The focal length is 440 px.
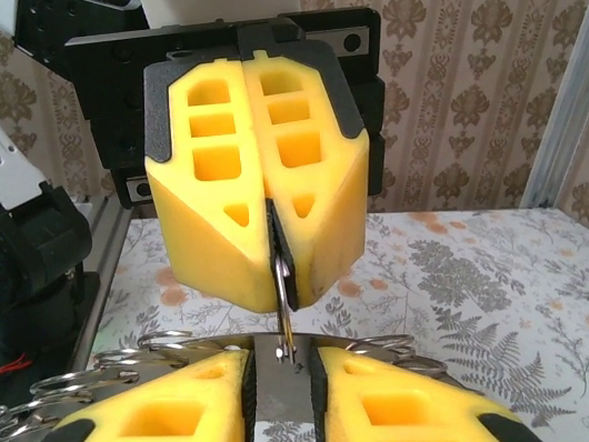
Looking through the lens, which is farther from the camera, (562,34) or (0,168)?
(562,34)

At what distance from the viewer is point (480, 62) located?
27.27 inches

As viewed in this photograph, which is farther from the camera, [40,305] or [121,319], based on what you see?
[121,319]

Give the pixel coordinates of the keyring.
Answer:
(280, 271)

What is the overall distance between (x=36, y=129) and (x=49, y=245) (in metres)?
0.367

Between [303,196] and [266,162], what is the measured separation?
0.039 ft

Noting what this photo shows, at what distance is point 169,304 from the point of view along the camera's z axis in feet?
1.557

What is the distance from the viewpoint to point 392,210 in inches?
31.50

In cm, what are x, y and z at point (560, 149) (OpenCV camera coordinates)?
(46.9, -12.7, 77.1)

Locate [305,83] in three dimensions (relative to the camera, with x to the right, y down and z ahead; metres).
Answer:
(0.003, -0.035, 0.109)

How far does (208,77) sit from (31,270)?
29.2 centimetres

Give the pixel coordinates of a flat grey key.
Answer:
(281, 404)

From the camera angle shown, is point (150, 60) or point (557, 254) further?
point (557, 254)

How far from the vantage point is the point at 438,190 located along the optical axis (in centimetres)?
79.7

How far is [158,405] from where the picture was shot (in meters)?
0.069

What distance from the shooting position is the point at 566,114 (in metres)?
0.745

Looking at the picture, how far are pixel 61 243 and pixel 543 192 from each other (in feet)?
2.639

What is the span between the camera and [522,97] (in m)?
0.735

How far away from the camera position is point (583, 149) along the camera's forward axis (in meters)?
0.746
